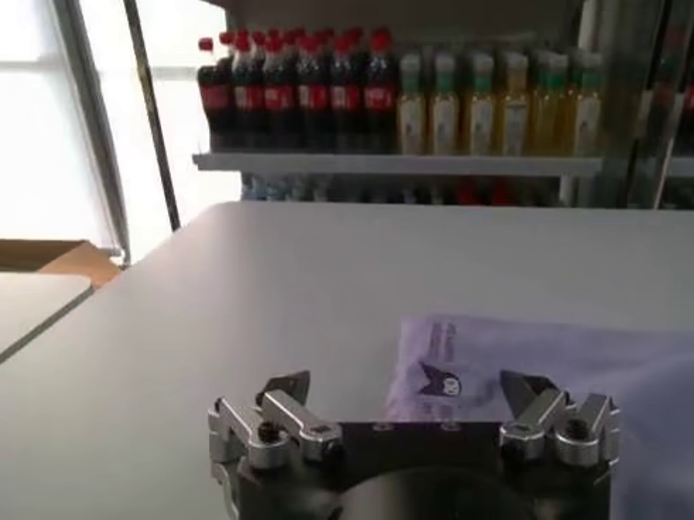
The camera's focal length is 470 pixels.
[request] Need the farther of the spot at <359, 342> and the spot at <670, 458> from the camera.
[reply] the spot at <359, 342>
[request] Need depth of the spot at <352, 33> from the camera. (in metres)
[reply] 1.082m
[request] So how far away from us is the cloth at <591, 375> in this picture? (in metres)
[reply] 0.256m
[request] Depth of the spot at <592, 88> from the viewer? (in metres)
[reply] 0.904m
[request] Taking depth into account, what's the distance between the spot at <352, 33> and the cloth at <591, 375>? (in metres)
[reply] 1.021m
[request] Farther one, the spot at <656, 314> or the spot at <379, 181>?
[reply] the spot at <379, 181>
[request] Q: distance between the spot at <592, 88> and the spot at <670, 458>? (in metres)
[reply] 0.897m
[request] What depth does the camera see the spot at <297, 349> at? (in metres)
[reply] 0.288m
